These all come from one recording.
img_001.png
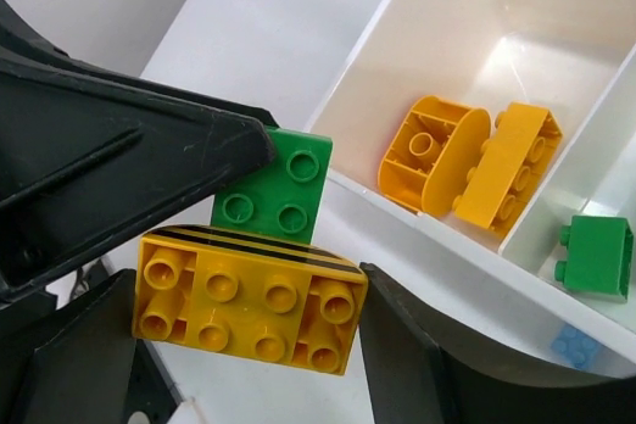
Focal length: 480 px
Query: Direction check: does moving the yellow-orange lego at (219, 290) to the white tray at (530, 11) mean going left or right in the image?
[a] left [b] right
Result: [b] right
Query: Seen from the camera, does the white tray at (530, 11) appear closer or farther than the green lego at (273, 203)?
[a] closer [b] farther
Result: [b] farther
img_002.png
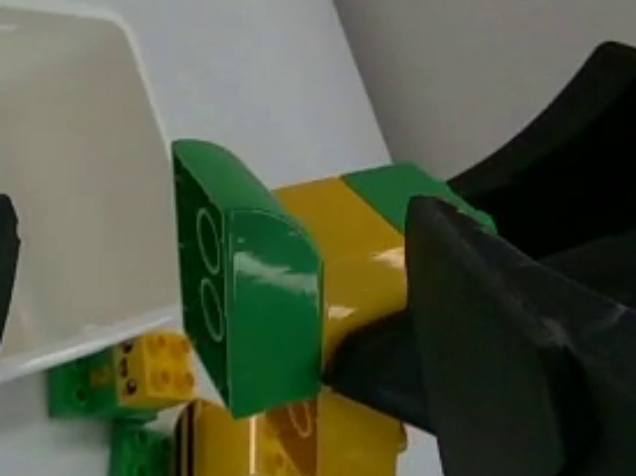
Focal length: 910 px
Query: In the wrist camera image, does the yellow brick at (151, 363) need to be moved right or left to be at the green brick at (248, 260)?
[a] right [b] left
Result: [a] right
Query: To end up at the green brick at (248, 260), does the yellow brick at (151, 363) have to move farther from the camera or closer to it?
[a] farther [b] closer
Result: [b] closer
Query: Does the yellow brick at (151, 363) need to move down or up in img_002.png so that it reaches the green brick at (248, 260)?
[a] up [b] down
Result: [a] up
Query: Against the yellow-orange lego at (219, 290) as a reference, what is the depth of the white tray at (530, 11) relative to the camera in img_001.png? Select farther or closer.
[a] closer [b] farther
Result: [b] farther
